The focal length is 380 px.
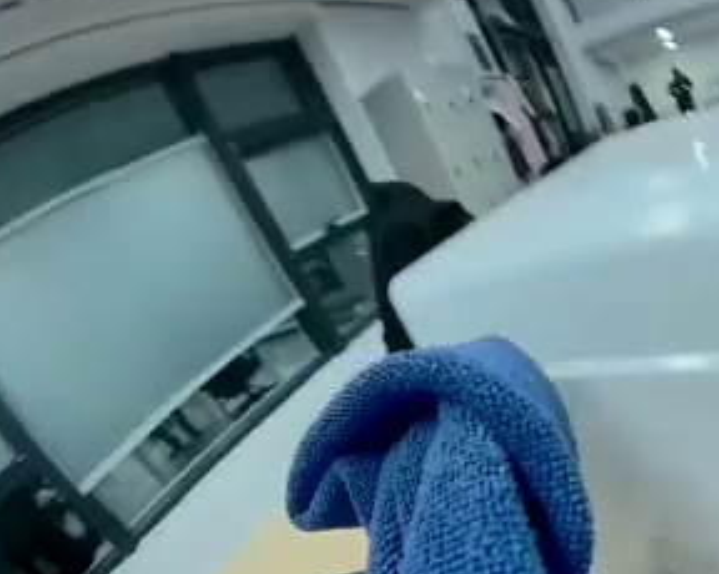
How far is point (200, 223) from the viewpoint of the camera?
2.33 metres

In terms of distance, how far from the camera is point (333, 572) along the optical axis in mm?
350

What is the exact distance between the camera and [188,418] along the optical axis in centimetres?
206.8

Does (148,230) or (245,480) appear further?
(148,230)

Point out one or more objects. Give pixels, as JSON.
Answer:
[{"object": "cloth", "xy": [460, 517]}]

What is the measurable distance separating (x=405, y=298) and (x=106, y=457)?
220.3 centimetres

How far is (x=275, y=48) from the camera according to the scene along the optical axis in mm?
2828

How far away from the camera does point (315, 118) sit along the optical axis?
2.91 m

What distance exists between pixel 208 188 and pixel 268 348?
105.2 cm

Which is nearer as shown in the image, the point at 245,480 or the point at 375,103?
the point at 245,480

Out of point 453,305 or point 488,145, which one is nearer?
point 453,305

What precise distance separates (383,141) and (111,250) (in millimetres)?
1831

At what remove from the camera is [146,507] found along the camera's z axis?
1792 millimetres

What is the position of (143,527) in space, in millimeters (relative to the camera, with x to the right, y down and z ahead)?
(-1205, 1168, 1674)

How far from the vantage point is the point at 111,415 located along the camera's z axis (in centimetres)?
179.4

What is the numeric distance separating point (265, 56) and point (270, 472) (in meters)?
2.87

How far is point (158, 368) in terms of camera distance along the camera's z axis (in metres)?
2.00

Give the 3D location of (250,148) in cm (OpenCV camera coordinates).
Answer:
(-72.7, -92.1, 258.0)
